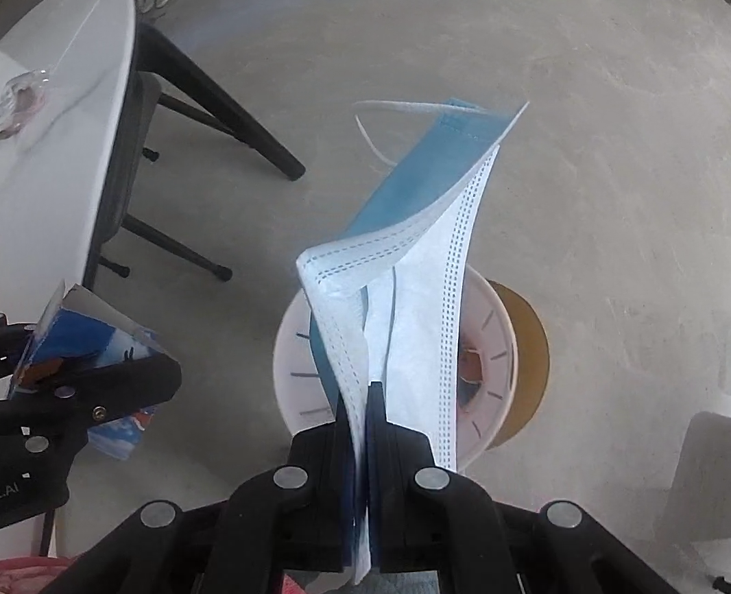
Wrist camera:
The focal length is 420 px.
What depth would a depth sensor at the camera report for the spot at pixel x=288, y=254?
It's 1.052 meters away.
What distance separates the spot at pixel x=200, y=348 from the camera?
1.066 meters or so.
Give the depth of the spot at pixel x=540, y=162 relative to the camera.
Somewhere near 0.927 meters.
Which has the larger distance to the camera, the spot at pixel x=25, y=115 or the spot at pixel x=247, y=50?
The spot at pixel x=247, y=50, I'd say.
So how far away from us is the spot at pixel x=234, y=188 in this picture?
Roughly 1.150 meters from the viewpoint.
